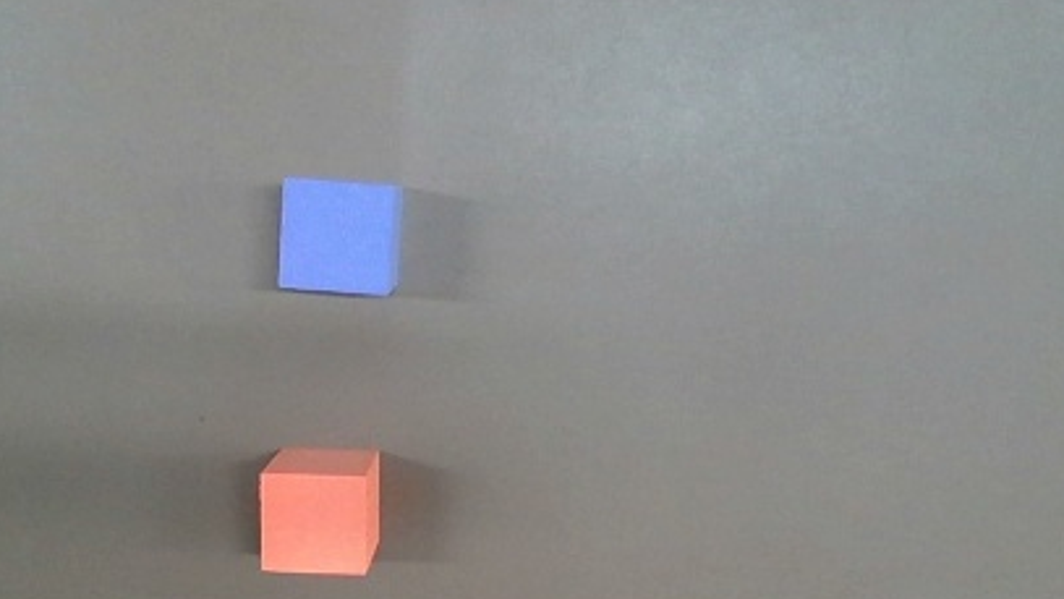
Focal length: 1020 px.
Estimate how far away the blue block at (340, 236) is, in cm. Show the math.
True span ≈ 6.5 cm
Opposite edges: (280, 232), (397, 241)
Apparent span = √((397 - 280)² + (241 - 232)²) = 117 px
Depth = focal length × true span / apparent span = 1020 × 6.5 / 117 = 56.7 cm
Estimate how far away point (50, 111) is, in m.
0.605
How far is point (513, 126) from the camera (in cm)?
60.0
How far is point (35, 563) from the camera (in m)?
0.664
